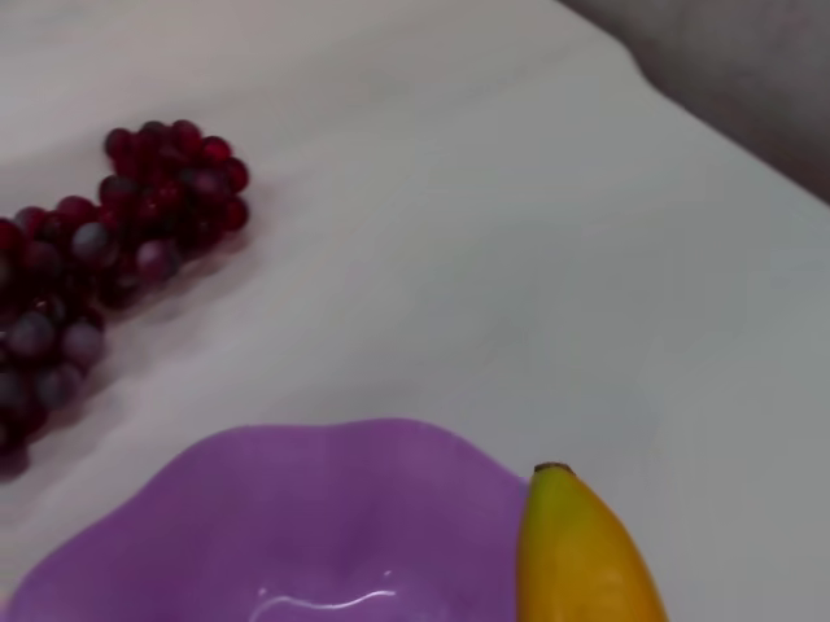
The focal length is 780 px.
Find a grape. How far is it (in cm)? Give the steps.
Position in the image: (97, 252)
Opposite edges: (80, 261), (108, 232)
Span in pixels = sqrt((108 - 80)^2 + (261 - 232)^2) = 40 px
Real span: about 1.7 cm
Depth = focal length * real span / span in pixels = 780 * 1.7 / 40 = 33.1 cm
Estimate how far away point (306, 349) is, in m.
0.37
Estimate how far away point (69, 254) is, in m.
0.34
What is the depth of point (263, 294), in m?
0.39
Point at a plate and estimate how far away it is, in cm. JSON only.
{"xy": [287, 518], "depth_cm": 28.9}
